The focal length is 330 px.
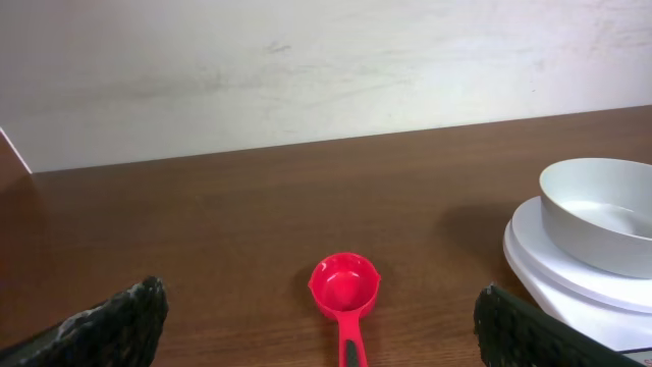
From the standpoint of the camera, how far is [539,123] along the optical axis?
0.602 metres

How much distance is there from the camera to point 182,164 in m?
0.600

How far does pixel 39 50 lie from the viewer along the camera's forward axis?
0.532 meters

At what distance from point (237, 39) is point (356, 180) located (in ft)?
0.988

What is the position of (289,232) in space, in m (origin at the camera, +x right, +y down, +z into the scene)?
(-0.044, 0.058, 0.397)

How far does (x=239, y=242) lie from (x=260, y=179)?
5.90 inches

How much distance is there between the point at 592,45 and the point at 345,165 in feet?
1.566

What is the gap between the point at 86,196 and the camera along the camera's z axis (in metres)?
0.530

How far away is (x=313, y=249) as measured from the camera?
1.204ft

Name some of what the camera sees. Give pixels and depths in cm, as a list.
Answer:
- pale wall (305, 70): 56.6 cm

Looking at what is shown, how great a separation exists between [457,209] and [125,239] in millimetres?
419

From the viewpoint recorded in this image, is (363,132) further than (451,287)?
Yes

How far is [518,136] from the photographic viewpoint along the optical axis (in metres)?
0.564

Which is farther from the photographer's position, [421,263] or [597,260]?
[421,263]

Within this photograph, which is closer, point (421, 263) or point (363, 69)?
point (421, 263)

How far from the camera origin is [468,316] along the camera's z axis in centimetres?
27.6

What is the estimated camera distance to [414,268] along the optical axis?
0.328 metres

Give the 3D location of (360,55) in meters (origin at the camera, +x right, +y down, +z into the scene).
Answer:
(0.057, -0.217, 0.557)
